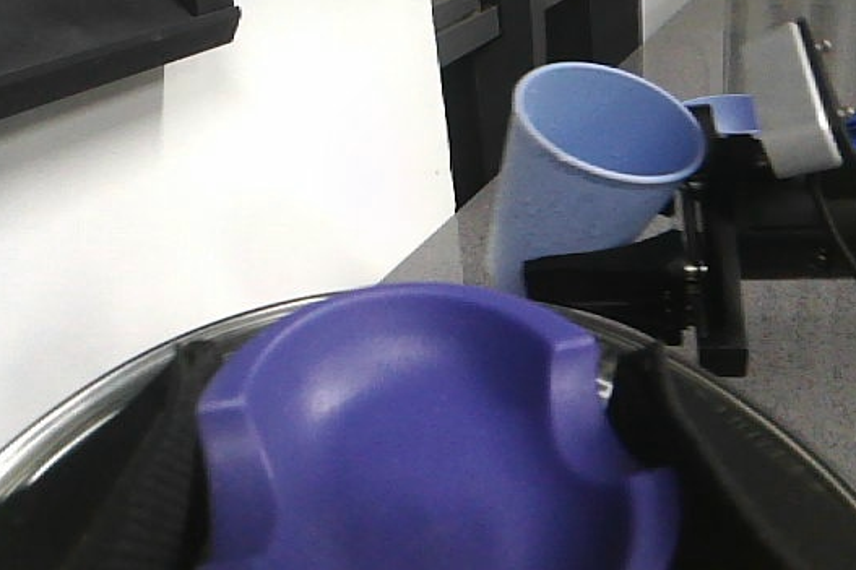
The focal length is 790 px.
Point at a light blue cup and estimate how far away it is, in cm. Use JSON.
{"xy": [603, 146], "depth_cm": 39.8}
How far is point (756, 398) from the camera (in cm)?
58.7
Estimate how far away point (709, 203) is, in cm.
34.0
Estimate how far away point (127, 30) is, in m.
0.45
